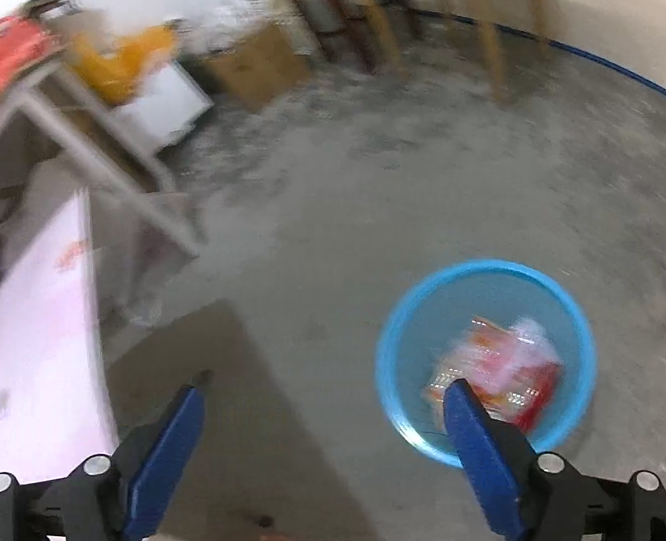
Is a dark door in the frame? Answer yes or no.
no
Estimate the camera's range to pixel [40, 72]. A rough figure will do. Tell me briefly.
Roughly 66 cm from the viewpoint.
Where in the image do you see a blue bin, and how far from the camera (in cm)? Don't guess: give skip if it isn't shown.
[484, 280], 46 cm
